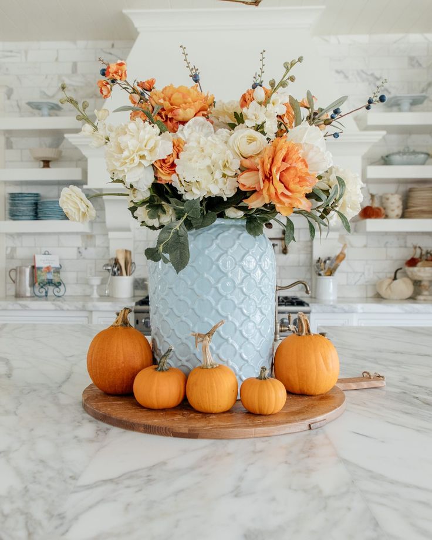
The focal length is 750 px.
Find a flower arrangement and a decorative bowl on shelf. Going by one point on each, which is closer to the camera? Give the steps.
Flower arrangement: pixel (219, 158), depth ≈ 108.8 cm
Decorative bowl on shelf: pixel (405, 101), depth ≈ 364.8 cm
Compare the depths: 108.8 < 364.8
Closer to the camera: flower arrangement
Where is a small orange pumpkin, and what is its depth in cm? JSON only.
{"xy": [211, 380], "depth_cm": 111.9}
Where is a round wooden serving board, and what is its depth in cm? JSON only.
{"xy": [213, 423], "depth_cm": 110.4}
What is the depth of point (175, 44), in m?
3.50
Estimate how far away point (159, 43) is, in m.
3.48
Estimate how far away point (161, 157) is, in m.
1.09
